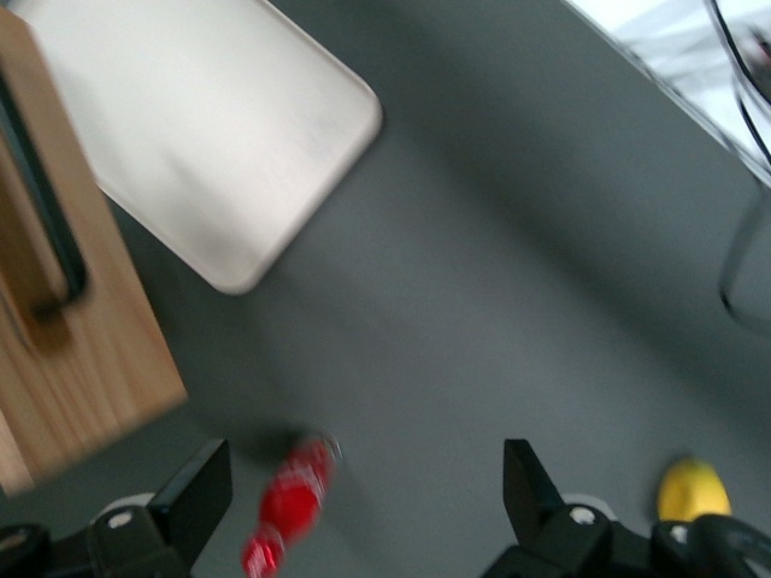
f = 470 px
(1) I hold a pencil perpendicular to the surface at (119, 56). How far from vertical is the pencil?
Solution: 1 deg
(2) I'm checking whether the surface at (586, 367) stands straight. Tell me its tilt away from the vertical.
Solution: 90 deg
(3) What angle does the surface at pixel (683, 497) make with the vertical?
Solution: 10 deg
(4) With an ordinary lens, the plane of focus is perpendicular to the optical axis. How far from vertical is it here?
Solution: 83 deg
